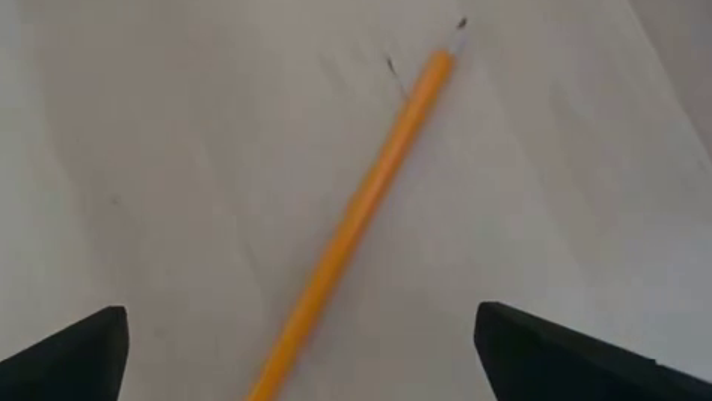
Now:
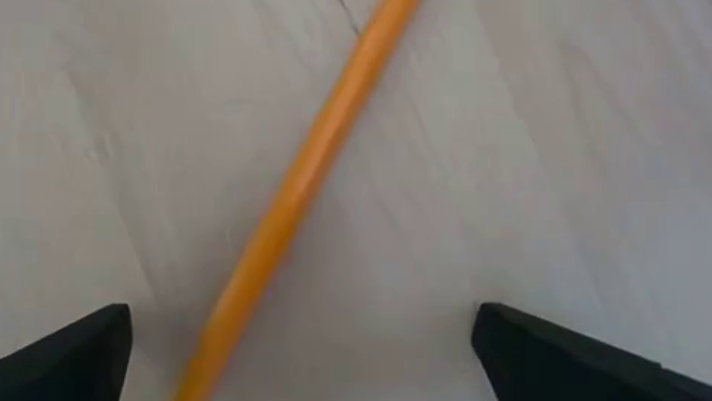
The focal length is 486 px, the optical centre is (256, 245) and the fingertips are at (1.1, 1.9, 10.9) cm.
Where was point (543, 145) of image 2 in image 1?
[544, 183]
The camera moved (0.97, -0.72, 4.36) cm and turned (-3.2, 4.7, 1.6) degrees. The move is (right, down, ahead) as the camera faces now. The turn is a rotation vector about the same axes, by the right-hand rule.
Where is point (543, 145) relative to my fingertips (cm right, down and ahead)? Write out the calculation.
In image 1: (544, 183)
Lens distortion: small
Without the rotation = (544, 183) rotated by (3.2, -4.7, -1.6) degrees = (493, 151)
Disparity in x = 493 − 543 = -50 px
Pixels from centre = 493 − 256 = 237 px
Depth = (focal length × move right − pixels from centre × move ahead) ÷ disparity = (486 × 0.97 − 237 × 4.36) ÷ (-50) = (471.42 − 1033.32) ÷ (-50) = -561.9 ÷ (-50) = 11.2 cm
Right of the camera = (x − centre x) × depth ÷ focal length = (543 − 256) × 11.2 ÷ 486 = 6.6 cm
Down from the camera = (y − centre y) × depth ÷ focal length = (145 − 245) × 11.2 ÷ 486 = -2.3 cm
From the fingertips = (right, down, depth) − fingertips = (6.6, -2.3, 11.2) − (1.1, 1.9, 10.9) = (5.5, -4.2, 0.3) cm
If I closed now, would that point be between the fingertips? no
